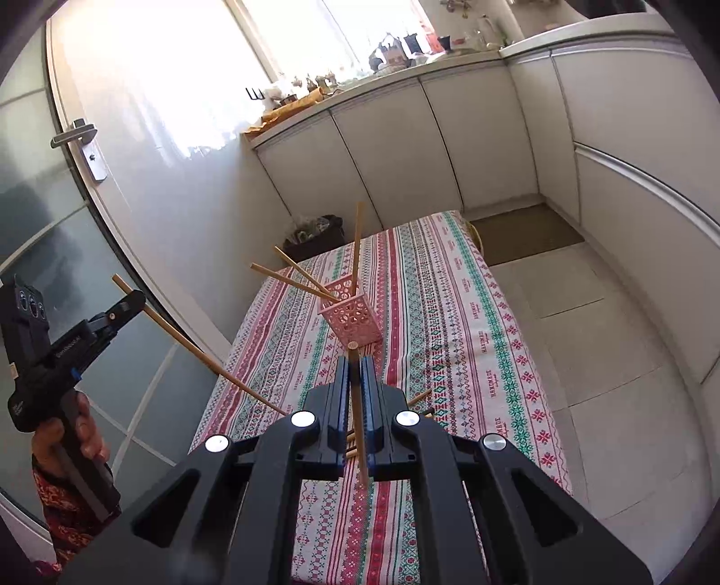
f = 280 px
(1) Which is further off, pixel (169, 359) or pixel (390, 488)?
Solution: pixel (169, 359)
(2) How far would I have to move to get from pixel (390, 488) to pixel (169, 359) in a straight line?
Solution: 478 mm
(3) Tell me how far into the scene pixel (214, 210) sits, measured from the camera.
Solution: 827 mm
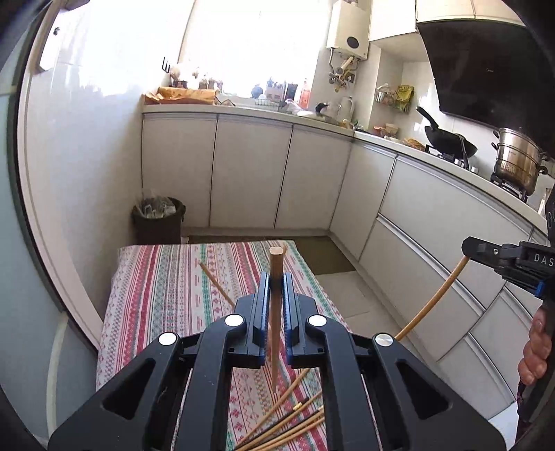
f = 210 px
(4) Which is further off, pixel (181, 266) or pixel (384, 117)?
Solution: pixel (384, 117)
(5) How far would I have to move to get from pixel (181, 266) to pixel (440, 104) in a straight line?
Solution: 1622 mm
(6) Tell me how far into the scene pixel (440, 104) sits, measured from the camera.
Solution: 887 mm
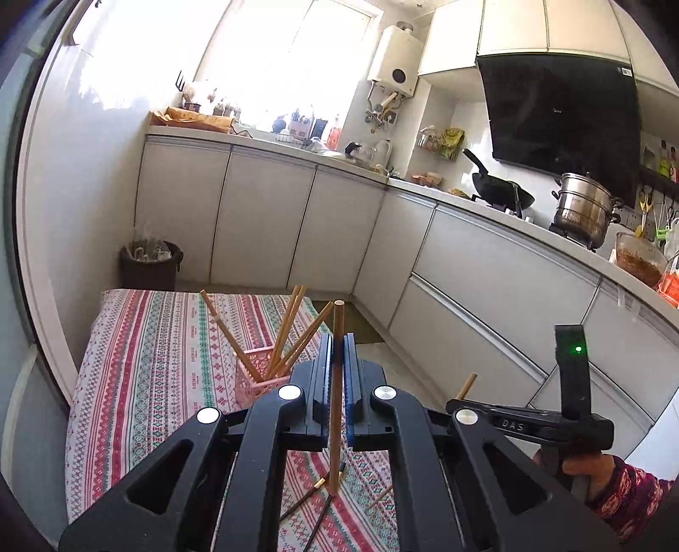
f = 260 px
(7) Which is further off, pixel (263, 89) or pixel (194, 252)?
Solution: pixel (263, 89)
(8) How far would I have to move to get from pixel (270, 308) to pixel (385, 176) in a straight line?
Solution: 1062 mm
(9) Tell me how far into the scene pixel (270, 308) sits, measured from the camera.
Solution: 696 mm
